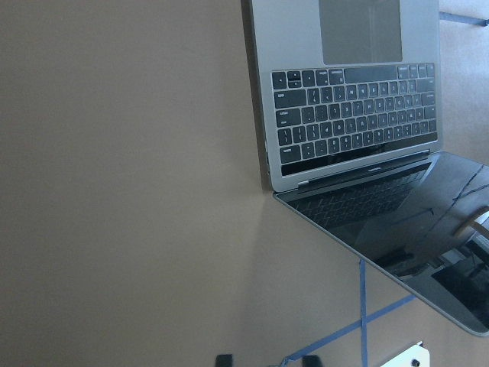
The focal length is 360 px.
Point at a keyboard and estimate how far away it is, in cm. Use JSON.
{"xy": [335, 112], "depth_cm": 39.4}
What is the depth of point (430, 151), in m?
0.496
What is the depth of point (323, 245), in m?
0.415
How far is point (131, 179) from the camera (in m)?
0.293
